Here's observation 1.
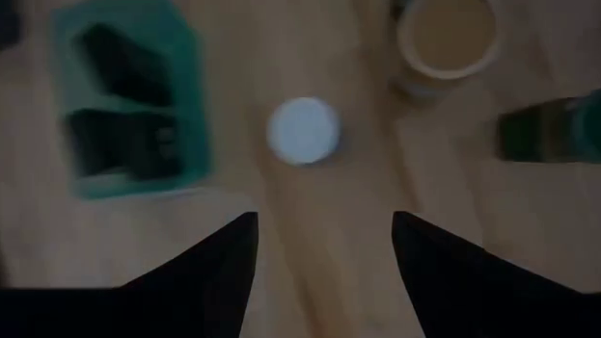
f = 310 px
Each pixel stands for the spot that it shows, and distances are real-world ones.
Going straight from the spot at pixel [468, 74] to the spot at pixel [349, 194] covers 16.1 cm.
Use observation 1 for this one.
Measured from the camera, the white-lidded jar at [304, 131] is 21.3 cm away.
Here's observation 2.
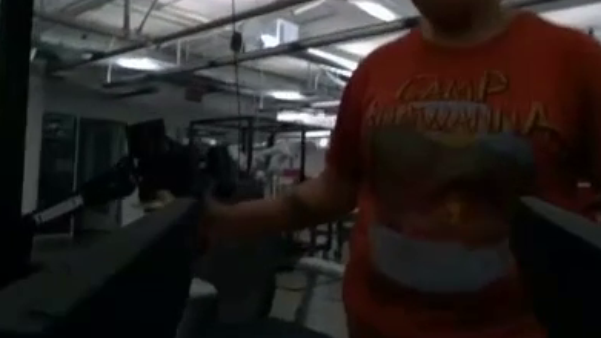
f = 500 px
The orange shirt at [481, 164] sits 64.1 cm from the camera.
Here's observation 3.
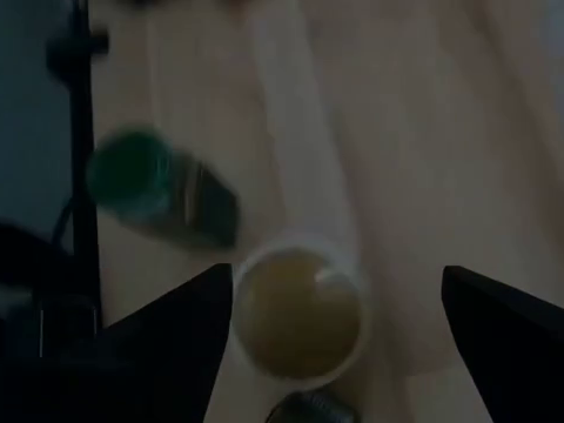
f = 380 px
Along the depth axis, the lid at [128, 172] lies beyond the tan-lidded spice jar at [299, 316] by 4.5 cm.
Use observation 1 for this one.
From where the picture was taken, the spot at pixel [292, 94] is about 32.3 cm away.
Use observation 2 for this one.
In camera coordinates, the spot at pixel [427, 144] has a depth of 67.2 cm.
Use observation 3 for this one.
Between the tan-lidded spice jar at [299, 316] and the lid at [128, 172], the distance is 11.0 cm.
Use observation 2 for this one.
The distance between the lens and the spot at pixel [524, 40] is 65.1 cm.
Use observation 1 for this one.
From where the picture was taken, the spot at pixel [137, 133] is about 26.4 cm away.
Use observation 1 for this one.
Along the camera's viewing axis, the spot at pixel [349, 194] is 31.6 cm out.
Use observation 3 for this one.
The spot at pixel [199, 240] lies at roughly 24.8 cm from the camera.
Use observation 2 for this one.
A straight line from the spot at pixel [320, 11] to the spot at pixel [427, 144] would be 419.5 cm long.
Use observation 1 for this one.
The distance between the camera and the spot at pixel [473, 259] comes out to 7.0 cm.
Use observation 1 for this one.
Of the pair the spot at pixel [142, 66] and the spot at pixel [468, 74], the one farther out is the spot at pixel [142, 66].
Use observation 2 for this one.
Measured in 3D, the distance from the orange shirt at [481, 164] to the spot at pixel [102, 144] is 500.1 cm.
